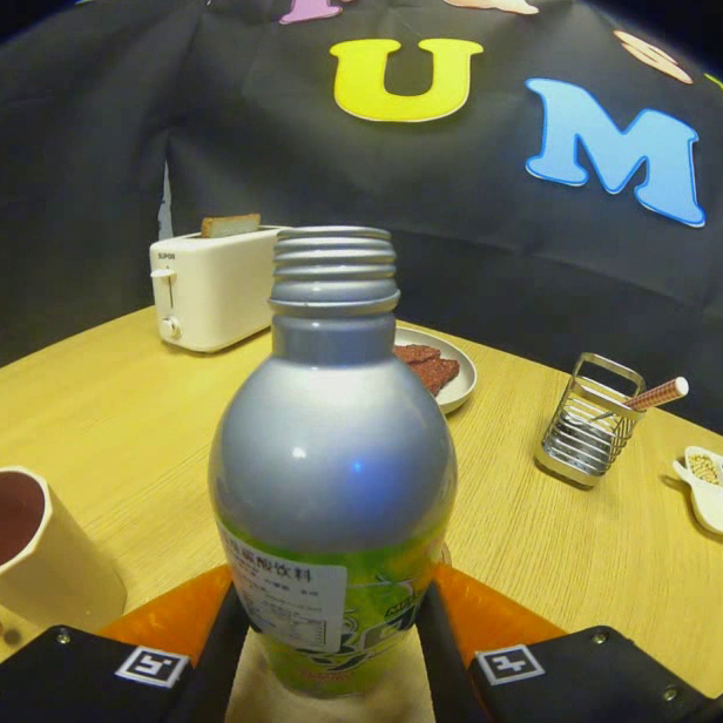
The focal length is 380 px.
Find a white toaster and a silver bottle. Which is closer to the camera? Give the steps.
White toaster: pixel (209, 289), depth ≈ 43.2 cm
Silver bottle: pixel (333, 446), depth ≈ 7.4 cm
Compare the depths: 7.4 < 43.2
Answer: silver bottle
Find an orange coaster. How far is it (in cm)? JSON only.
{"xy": [169, 621], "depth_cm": 9.2}
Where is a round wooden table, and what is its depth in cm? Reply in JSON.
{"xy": [634, 587], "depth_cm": 18.4}
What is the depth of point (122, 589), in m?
0.193
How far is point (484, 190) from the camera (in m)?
0.486
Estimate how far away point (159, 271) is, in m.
0.418
